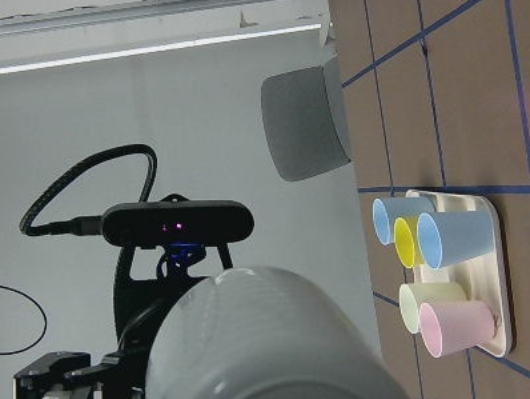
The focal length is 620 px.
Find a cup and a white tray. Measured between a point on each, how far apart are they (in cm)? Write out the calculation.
Cup: pixel (453, 327), depth ≈ 83.5 cm
White tray: pixel (482, 278), depth ≈ 86.3 cm
Gap across the image ≈ 8.1 cm
Depth gap = 86.3 - 83.5 = 2.8 cm
Straight-line distance = sqrt(gap across the image^2 + depth gap^2) = sqrt(8.1^2 + 2.8^2) = 8.6 cm
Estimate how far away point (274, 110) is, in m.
2.163
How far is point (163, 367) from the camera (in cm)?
15.3
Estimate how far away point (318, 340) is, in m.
0.126
